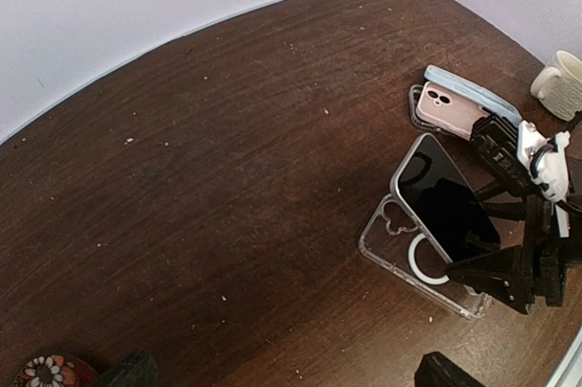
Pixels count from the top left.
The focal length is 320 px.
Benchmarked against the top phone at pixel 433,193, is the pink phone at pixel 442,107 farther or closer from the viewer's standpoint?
farther
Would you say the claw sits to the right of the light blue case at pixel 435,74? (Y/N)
N
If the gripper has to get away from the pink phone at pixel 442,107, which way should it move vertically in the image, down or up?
down
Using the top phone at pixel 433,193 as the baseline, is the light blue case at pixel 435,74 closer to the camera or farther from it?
farther
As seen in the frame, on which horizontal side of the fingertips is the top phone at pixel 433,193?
right
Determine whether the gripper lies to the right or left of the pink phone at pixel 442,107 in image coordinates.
left
